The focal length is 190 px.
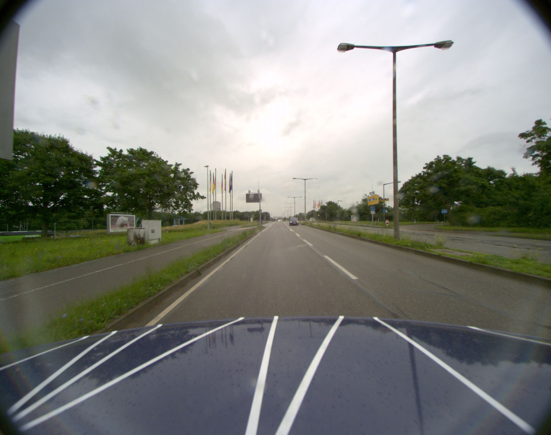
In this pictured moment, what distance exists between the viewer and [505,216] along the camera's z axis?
80.0ft

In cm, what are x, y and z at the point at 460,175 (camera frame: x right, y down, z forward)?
(2667, -636, 2812)

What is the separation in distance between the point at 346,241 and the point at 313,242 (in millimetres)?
2162

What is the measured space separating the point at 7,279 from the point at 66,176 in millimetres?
27455

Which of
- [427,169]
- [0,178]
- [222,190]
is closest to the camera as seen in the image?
[0,178]

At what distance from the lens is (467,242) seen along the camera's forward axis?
1143 cm

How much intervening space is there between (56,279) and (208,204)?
20.5m

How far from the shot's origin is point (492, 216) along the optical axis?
82.3ft

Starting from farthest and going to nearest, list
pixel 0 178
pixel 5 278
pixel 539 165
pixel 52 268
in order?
pixel 0 178 > pixel 539 165 > pixel 52 268 > pixel 5 278

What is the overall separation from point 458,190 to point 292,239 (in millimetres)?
28928

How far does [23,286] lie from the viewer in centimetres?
460

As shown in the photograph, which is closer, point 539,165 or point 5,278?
point 5,278

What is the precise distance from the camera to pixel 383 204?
68.7m

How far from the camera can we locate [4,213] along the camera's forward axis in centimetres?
2410

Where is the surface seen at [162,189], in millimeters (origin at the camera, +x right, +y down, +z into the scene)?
(-15900, -4142, 27015)

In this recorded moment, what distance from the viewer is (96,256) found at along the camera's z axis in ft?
24.8

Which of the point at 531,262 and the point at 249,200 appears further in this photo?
the point at 249,200

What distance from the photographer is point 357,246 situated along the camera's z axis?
33.8 ft

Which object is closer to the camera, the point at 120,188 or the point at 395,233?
the point at 395,233

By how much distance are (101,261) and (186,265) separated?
393cm

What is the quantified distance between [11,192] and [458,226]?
55931 mm

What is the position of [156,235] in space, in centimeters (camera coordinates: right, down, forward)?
(-679, 91, 1095)

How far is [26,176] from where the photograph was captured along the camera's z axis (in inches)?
819
